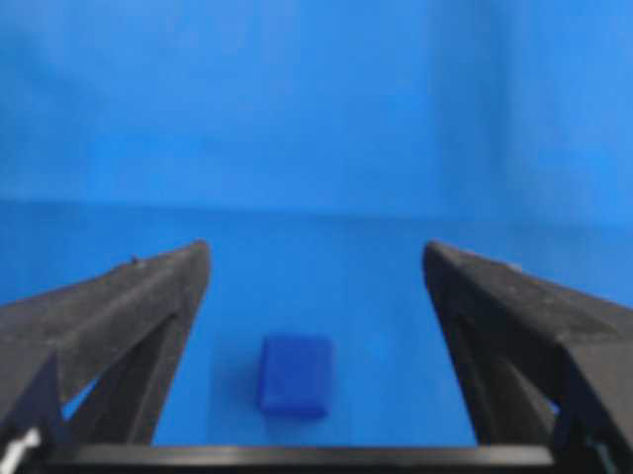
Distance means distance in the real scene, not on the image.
Query: Estimate the distance that separates the spot at (28,408) and the spot at (430,350). Roughly is fine.
Result: 300 mm
Query: Locate the block and estimate the distance from the camera (millimetres).
Result: (296,376), 306 mm
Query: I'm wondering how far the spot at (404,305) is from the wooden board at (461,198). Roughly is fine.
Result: Not visible
